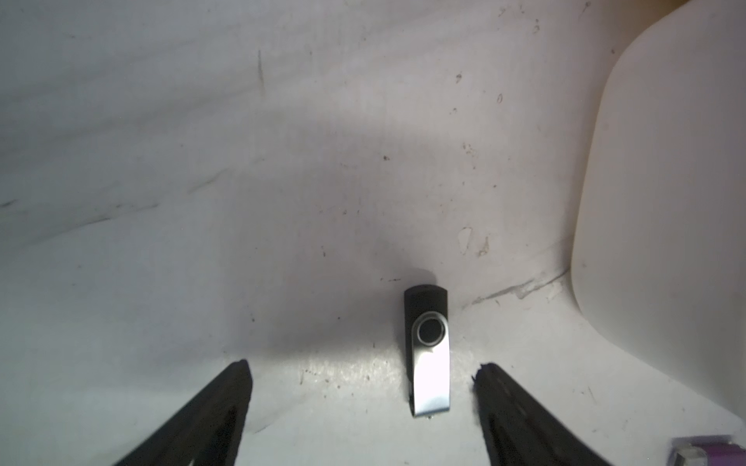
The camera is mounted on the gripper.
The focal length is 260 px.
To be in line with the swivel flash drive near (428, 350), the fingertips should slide 1.0 inches right.
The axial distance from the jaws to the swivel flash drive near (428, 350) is 0.7 inches.
